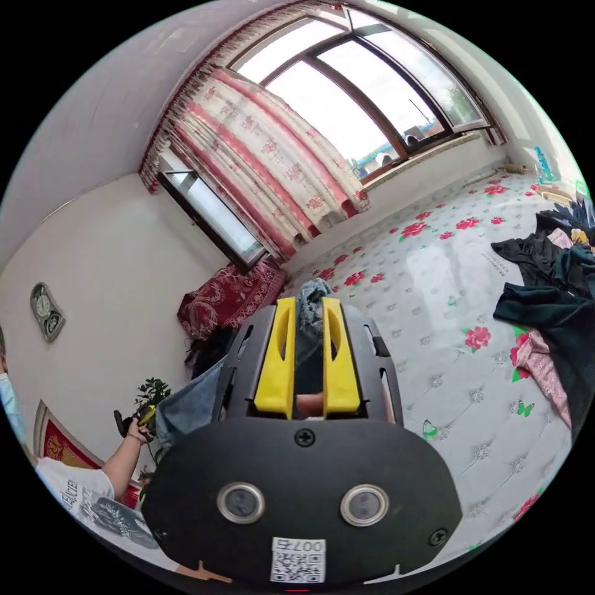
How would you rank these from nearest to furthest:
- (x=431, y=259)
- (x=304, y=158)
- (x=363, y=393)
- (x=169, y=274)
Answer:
(x=363, y=393), (x=431, y=259), (x=304, y=158), (x=169, y=274)

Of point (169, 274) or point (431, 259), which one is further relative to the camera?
point (169, 274)

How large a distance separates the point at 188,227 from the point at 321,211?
1668 millimetres

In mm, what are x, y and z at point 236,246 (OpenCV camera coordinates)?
(-648, -607, 1723)

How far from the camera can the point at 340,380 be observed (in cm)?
6.6

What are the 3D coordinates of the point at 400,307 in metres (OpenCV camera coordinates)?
(0.418, 0.017, 0.628)

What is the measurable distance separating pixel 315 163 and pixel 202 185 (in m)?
1.296

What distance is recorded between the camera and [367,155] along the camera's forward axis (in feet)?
3.845

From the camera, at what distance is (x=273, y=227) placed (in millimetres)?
1589

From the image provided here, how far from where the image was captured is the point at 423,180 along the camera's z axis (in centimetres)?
100.9

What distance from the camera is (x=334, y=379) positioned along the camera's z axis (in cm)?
6.7

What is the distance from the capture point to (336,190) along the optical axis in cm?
124.6

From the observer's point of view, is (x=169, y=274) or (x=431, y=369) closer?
(x=431, y=369)

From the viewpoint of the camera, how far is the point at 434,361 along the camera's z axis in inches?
15.23

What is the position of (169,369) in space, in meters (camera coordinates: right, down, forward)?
(-1.143, 0.586, 1.236)

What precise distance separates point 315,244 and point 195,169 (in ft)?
5.000

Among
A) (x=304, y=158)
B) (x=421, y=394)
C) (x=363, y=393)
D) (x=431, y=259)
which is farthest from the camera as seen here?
(x=304, y=158)

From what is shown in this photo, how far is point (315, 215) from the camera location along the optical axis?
142.9 centimetres

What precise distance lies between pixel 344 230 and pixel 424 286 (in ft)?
3.588

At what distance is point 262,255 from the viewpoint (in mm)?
1876

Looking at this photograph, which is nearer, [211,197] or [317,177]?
[317,177]

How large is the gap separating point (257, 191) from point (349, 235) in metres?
0.956

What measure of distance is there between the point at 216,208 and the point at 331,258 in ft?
4.671
